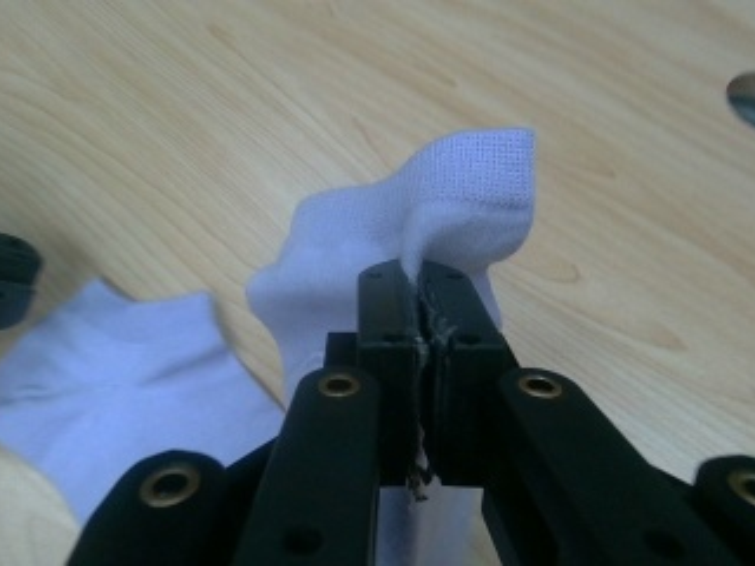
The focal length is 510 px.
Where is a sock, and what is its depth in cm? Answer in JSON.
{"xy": [121, 385], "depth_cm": 20.7}
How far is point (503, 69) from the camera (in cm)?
29.4
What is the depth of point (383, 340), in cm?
7.8
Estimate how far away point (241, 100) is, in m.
0.283
